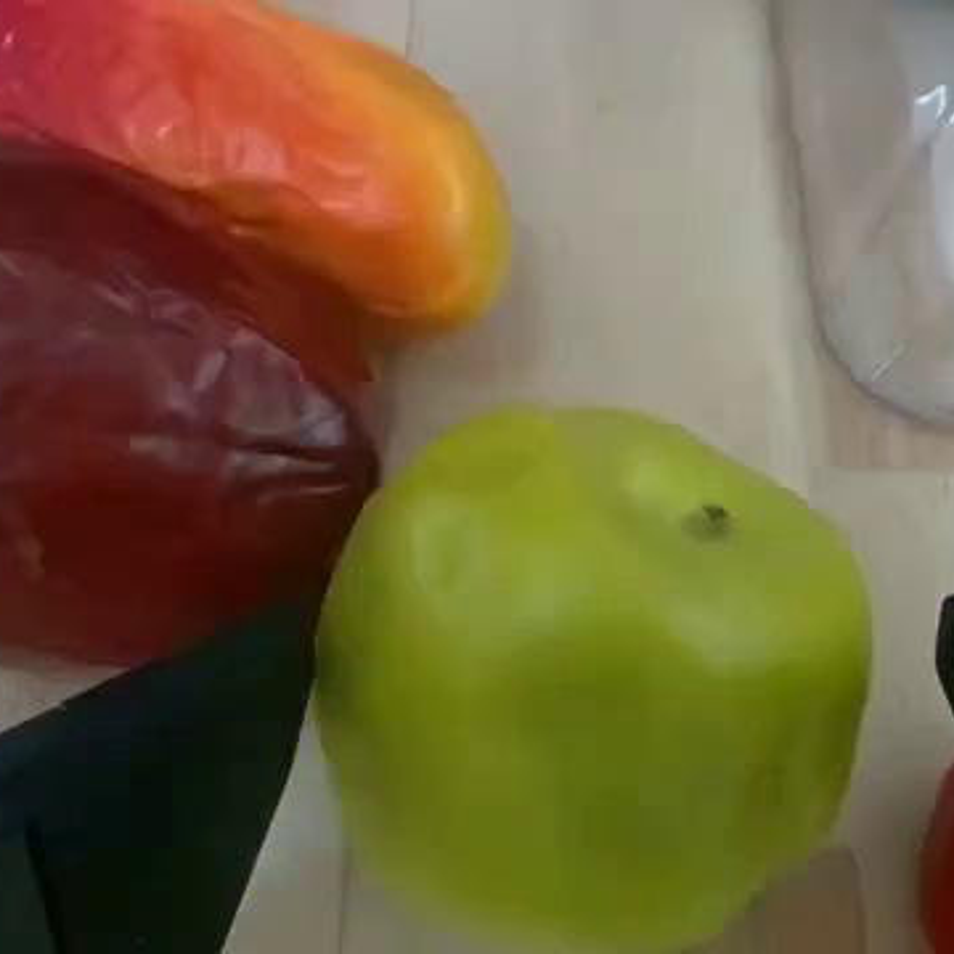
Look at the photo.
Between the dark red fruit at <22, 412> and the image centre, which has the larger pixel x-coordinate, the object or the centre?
the centre
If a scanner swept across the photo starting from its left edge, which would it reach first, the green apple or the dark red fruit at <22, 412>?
the dark red fruit
